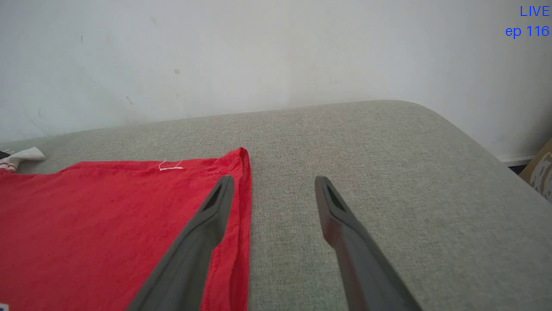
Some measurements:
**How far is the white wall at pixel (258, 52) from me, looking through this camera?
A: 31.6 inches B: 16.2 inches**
B

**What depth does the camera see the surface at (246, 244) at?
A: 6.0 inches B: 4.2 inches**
A

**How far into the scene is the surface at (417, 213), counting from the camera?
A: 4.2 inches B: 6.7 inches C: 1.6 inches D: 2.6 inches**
B

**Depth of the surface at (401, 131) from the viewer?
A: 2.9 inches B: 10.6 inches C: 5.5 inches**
B

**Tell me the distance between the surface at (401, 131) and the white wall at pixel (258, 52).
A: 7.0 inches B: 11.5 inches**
B

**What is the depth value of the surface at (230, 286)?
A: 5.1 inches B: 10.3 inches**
A

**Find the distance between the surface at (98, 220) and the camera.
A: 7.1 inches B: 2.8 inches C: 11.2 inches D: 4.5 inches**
A

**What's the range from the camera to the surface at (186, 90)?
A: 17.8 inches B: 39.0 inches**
A

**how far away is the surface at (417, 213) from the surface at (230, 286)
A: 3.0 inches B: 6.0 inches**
B

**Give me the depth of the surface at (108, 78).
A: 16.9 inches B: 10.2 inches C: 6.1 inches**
A

